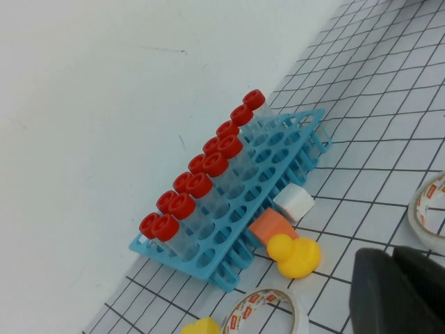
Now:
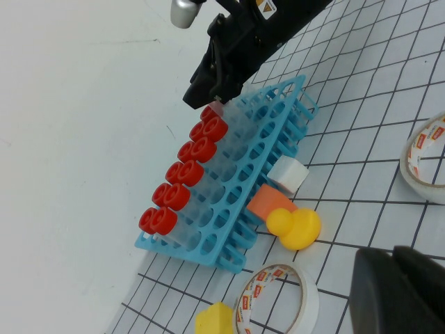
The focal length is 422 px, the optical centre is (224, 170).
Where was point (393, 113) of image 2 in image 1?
[407, 160]
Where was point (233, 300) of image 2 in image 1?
[222, 318]
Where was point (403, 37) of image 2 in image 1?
[425, 89]
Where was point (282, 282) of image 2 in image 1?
[274, 308]
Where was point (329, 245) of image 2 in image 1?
[326, 278]
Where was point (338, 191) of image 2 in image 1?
[342, 227]
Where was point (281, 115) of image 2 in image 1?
[296, 144]
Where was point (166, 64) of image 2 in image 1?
[189, 76]
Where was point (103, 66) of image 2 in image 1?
[129, 68]
